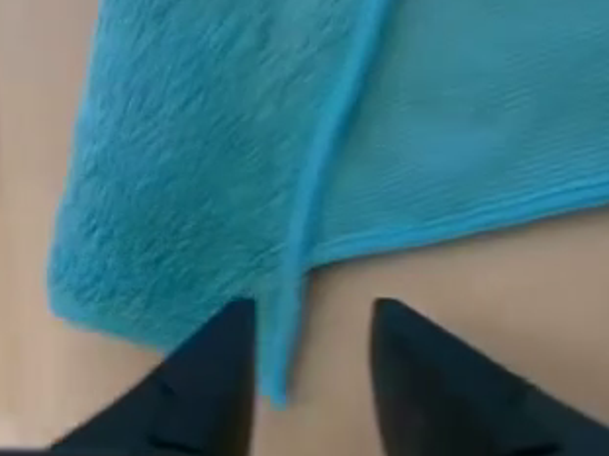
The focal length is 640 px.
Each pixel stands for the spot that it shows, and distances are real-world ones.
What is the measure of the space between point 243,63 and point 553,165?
3.27 inches

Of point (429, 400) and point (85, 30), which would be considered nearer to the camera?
point (429, 400)

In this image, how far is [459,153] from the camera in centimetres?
13.7

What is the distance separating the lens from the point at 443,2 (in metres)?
0.144

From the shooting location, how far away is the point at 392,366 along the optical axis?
89 mm

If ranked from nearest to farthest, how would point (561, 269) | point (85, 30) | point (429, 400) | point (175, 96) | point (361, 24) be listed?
point (429, 400)
point (561, 269)
point (361, 24)
point (175, 96)
point (85, 30)

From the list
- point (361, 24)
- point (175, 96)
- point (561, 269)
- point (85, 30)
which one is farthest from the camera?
point (85, 30)

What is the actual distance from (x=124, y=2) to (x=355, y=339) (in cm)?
12.0

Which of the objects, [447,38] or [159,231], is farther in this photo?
[159,231]

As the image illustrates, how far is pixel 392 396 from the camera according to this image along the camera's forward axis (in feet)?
0.295

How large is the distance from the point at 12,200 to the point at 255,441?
18.3 cm

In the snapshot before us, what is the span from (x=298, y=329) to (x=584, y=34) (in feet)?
0.286

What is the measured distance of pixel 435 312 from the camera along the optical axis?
135mm

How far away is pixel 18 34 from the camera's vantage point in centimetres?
23.2

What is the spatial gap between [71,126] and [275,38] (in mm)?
83

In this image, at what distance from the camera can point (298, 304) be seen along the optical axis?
0.491ft

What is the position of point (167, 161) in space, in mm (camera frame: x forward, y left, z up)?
(172, 38, 18)

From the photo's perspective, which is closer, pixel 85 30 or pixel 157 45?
pixel 157 45

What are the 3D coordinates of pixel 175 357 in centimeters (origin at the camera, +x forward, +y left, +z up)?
(7.8, 1.6, -1.6)

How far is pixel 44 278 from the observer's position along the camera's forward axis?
20.4 centimetres

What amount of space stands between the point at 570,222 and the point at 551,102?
0.080 ft

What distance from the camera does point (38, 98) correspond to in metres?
0.219

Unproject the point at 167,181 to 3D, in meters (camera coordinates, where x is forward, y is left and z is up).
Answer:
(0.171, 0.038, 0.013)
